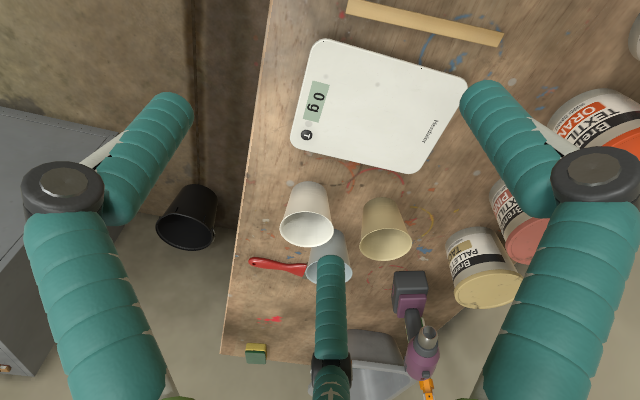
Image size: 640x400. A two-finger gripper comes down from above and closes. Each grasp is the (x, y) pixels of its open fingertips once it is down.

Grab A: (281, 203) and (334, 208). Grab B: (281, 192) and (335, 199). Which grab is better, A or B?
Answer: A

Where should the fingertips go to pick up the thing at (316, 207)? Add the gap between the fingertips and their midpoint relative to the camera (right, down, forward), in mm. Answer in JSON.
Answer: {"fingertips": [[280, 206], [333, 201]], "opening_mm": 89, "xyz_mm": [-22, 6, 550]}

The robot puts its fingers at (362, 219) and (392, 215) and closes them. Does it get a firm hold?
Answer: No

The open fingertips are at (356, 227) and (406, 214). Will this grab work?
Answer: Yes

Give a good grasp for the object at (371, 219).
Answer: [[356, 221], [408, 216]]

